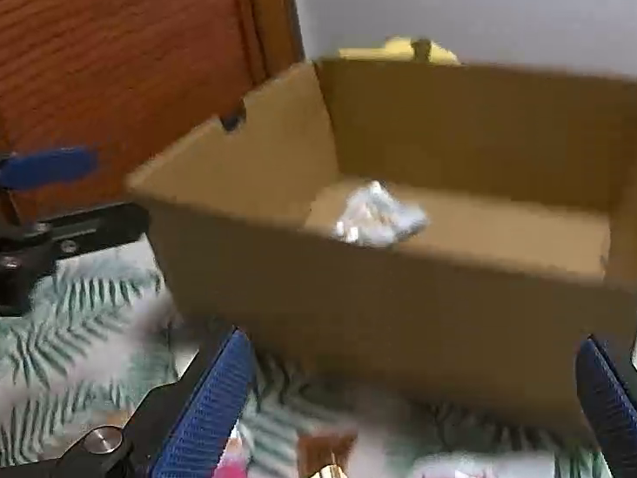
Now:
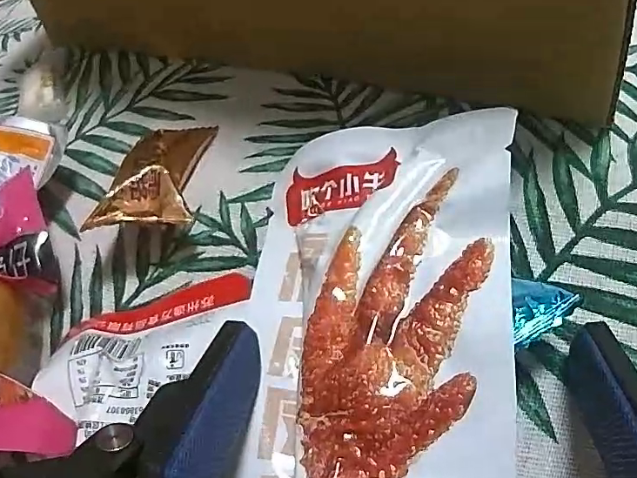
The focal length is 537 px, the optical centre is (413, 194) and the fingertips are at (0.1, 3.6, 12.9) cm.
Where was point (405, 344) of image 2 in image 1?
out of view
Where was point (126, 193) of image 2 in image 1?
out of view
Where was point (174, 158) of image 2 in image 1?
[339, 461]
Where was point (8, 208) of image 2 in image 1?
out of view
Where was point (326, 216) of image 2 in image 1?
out of view
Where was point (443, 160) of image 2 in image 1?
out of view
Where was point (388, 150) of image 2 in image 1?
[481, 473]
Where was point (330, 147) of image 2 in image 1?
[445, 467]
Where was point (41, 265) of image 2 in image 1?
out of view
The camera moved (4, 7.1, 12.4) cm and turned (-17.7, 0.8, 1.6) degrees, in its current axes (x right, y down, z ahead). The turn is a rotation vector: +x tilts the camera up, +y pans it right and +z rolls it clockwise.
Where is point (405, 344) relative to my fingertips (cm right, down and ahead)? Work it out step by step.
In image 1: out of view, so can't triangulate
Depth ≈ 10.8 cm
Right of the camera = (x - centre x) × depth / focal length = (405 - 413) × 10.8 / 537 = -0.2 cm
Down from the camera = (y - centre y) × depth / focal length = (344 - 194) × 10.8 / 537 = 3.0 cm
From the fingertips = (right, down, depth) - fingertips = (-0.2, 3.0, 10.8) - (0.1, 3.6, 12.9) = (-0.3, -0.6, -2.1) cm
Is that point where the fingertips would close? maybe
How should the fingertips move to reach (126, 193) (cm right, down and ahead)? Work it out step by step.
In image 1: out of view, so can't triangulate
Depth ≈ 14.8 cm
Right of the camera ≈ -8.8 cm
Down from the camera ≈ 0.0 cm
From the fingertips = (right, down, depth) - fingertips = (-8.8, 0.0, 14.8) - (0.1, 3.6, 12.9) = (-8.9, -3.6, 1.9) cm
Is that point where the fingertips would close? no
